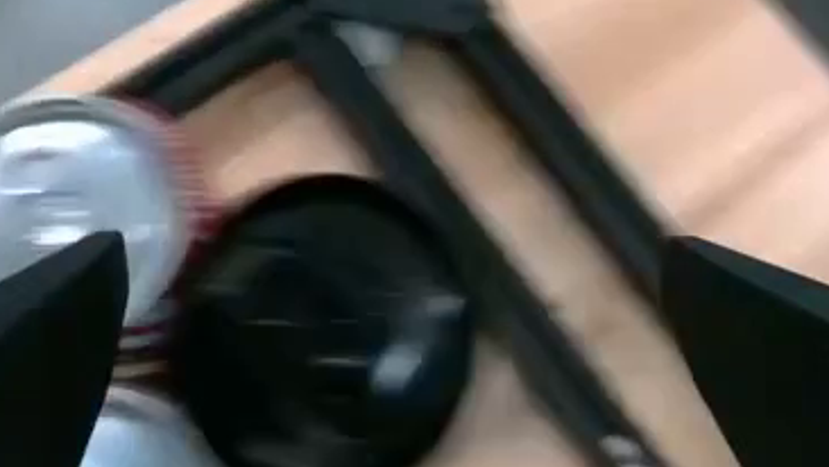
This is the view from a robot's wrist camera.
**What three-part shift, in the hand's frame, reaches the black lid seen at (322, 338), in centimetres? Reply in plain English.**
1.4cm left, 1.9cm down and 0.7cm forward to get there.

